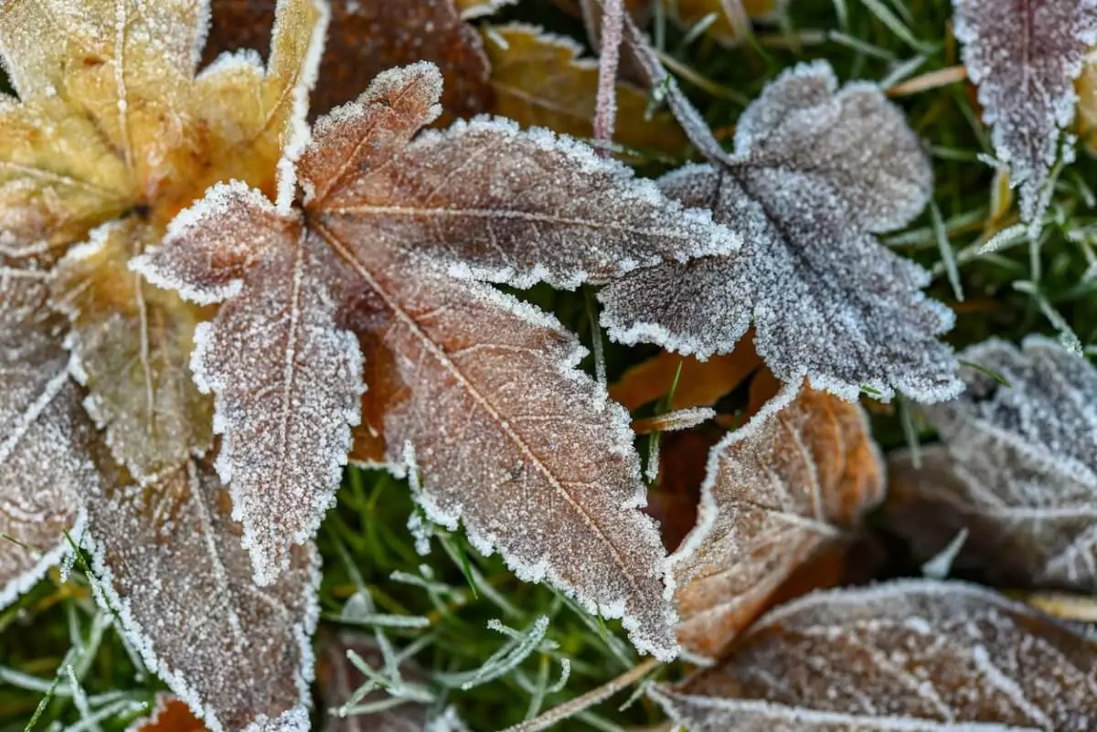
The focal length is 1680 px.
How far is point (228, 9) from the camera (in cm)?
18.0
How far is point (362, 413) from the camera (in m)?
0.173
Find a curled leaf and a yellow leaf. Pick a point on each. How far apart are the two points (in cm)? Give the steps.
Curled leaf: pixel (803, 249), depth ≈ 17.3 cm
Yellow leaf: pixel (133, 351), depth ≈ 17.3 cm
Gap in the image plane ≈ 7.0 cm
Depth gap = 17.3 - 17.3 = 0.0 cm
Distance = √(gap in the image plane² + depth gap²) = √(7.0² + 0.0²) = 7.0 cm
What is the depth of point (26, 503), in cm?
17.2
